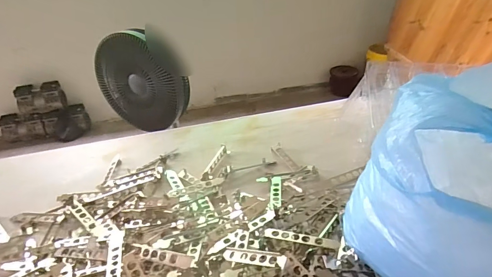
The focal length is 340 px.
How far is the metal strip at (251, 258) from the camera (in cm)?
46.6
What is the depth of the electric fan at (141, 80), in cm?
108.1
